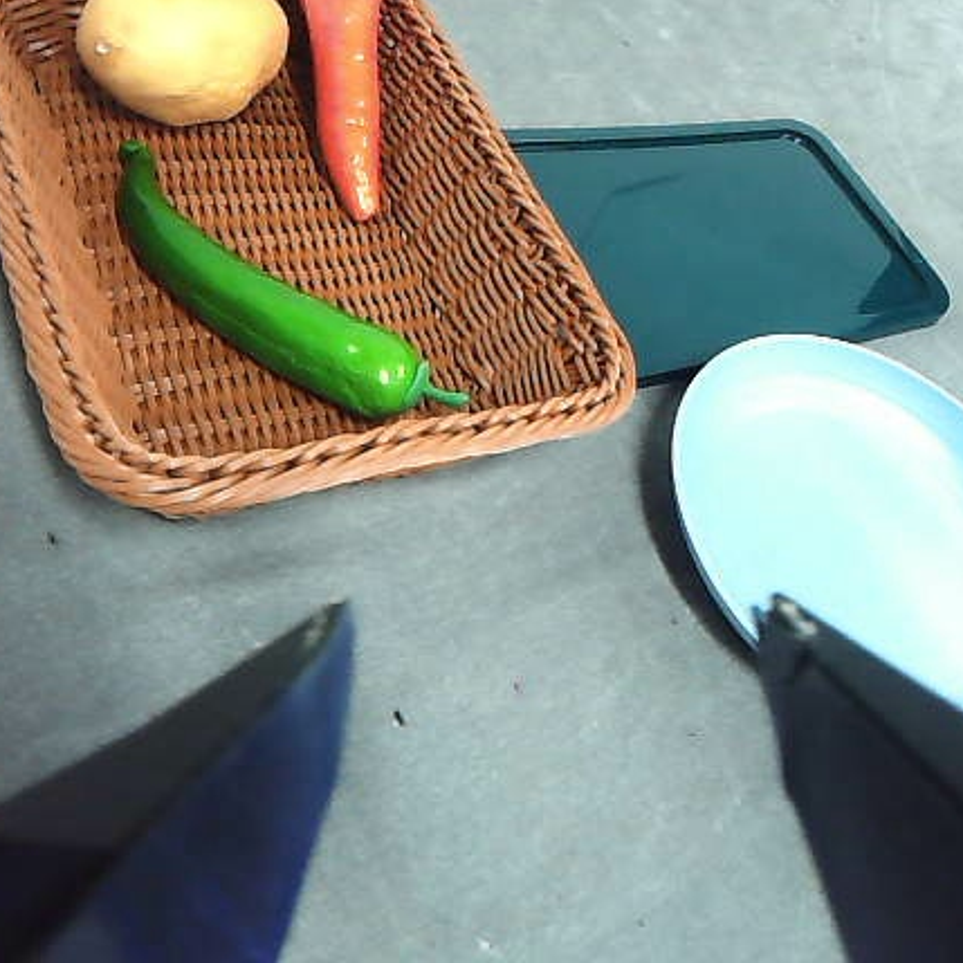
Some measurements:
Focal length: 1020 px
Operator: After a horizontal flip of the picture, which one should I tell a viewer is the rightmost, the orange carrot or the yellow potato?
Robot: the yellow potato
Operator: Is the green pepper at pixel column 274, row 313 less or more of a hazard to an arm working on the right side of the view than to one on the left?
Robot: less
Operator: If the orange carrot and the yellow potato swapped places, which way would the yellow potato have to move across the image, left or right?
Robot: right
Operator: If the image were rotated a full 360 degrees, which side would the brown wicker basket at pixel column 39, row 324 be on, right or left?
Robot: left
